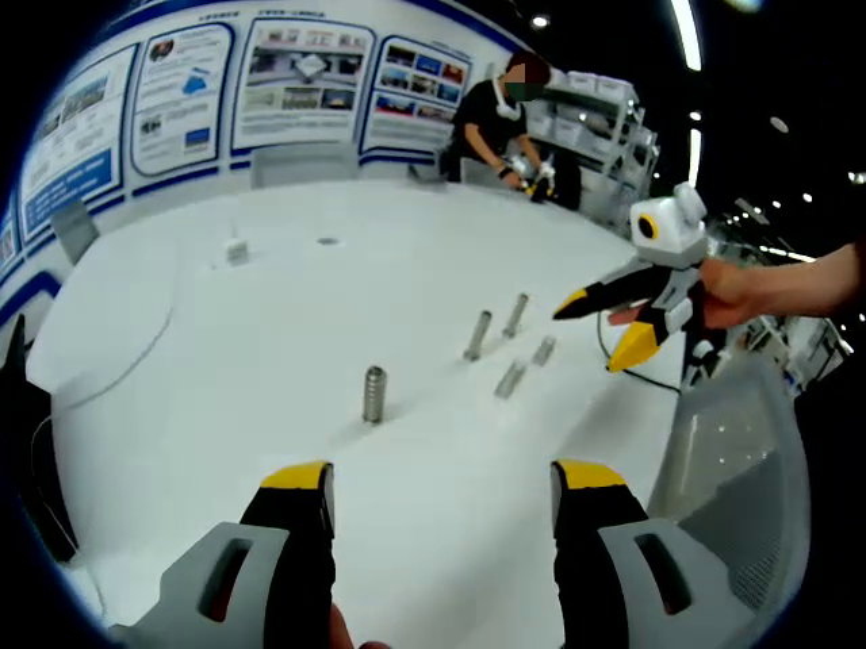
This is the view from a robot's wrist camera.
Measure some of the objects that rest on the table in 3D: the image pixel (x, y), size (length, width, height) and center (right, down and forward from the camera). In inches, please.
metal spring: [374, 400], [0.6, 0.4, 2.2], [-1.7, 2.2, 8.1] in

